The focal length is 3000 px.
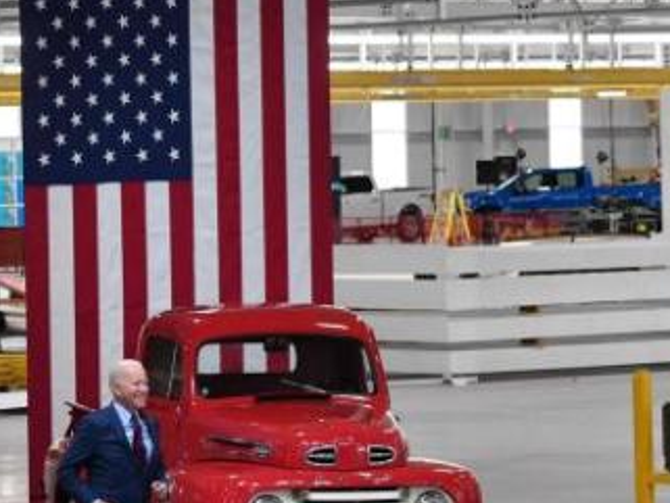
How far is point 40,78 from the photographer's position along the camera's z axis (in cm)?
2252

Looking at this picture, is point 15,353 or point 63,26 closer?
point 63,26

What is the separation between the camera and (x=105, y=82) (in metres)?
22.8

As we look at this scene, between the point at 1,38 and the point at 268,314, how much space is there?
94.5 feet

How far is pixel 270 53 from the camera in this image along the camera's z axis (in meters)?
23.4

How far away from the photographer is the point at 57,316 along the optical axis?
22.4 meters

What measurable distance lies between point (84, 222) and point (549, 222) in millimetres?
41568

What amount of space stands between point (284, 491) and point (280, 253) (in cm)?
628

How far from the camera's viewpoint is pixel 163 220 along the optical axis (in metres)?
22.8

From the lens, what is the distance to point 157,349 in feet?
62.3

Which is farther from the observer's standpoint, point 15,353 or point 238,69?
point 15,353

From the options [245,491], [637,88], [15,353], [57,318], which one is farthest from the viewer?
[637,88]

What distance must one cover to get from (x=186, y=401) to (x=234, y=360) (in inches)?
42.8

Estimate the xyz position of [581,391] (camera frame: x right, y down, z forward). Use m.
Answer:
(2.85, 1.62, 35.15)

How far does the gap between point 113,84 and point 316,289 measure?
7.42 ft

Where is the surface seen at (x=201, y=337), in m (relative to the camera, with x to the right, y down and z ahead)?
(-0.82, 0.53, 18.50)

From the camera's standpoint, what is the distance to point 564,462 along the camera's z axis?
27365mm

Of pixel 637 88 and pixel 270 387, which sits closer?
pixel 270 387

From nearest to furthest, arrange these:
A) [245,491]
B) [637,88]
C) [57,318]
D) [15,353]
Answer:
[245,491]
[57,318]
[15,353]
[637,88]

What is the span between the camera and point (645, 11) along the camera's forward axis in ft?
121

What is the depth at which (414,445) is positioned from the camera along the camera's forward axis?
94.3 ft

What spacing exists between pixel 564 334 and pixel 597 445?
28.3 feet

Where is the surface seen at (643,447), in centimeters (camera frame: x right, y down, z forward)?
(216, 138, 2135)
